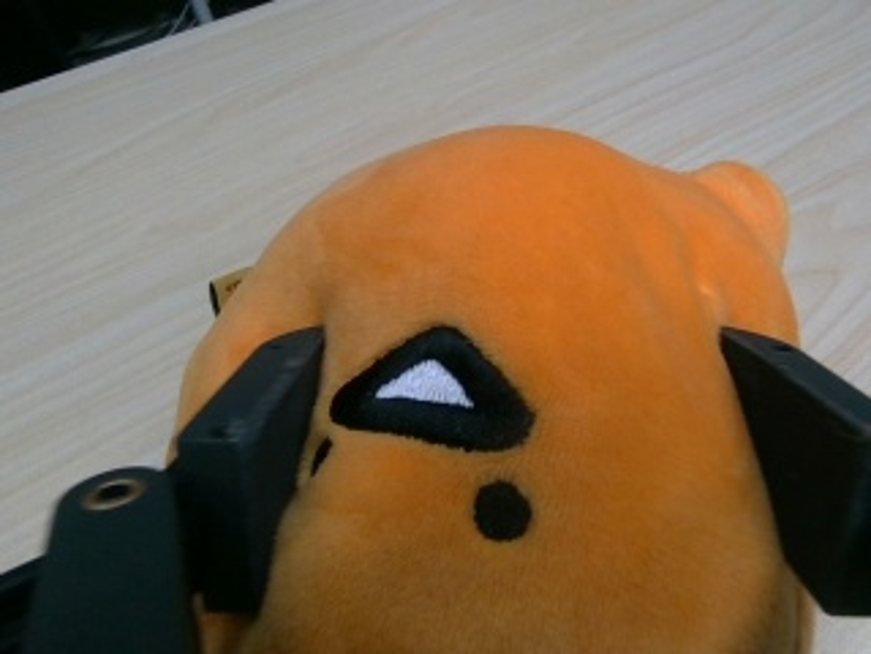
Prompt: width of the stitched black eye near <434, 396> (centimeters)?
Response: 1.5 centimeters

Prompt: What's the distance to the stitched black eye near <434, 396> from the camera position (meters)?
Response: I'd estimate 0.078 meters.

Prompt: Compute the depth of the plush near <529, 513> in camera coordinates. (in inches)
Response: The depth is 2.8 inches.

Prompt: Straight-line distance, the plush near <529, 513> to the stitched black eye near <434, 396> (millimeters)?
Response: Somewhere around 19 millimeters.

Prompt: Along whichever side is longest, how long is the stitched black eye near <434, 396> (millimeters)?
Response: Somewhere around 22 millimeters.

